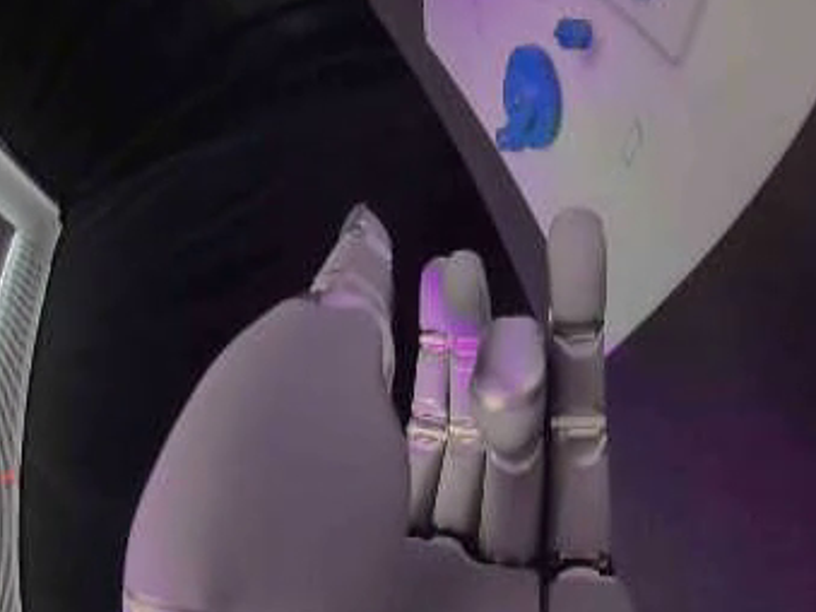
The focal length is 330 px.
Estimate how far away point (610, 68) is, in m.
0.113
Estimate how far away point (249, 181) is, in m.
0.817
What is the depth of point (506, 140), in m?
0.216
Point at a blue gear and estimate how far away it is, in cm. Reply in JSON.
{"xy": [525, 95], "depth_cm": 17.3}
